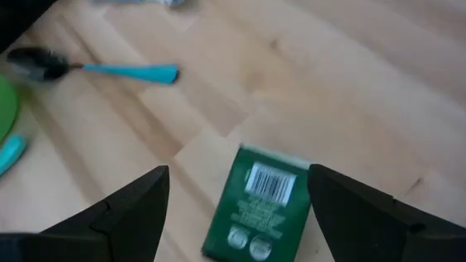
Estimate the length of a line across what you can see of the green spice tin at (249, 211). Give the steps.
True span ~ 5.7 cm
Endpoints: (219, 201), (303, 229)
Span in the image = sqrt((303 - 219)**2 + (229 - 201)**2) = 89 px
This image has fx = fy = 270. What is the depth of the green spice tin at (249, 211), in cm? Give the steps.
Depth = focal length * true span / span in the image = 270 * 5.7 / 89 = 17.3 cm
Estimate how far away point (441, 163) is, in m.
0.183
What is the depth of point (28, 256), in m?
0.038
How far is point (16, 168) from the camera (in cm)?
27.9
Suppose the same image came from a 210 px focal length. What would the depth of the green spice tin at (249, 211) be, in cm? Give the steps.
Depth = focal length * true span / span in the image = 210 * 5.7 / 89 = 13.4 cm
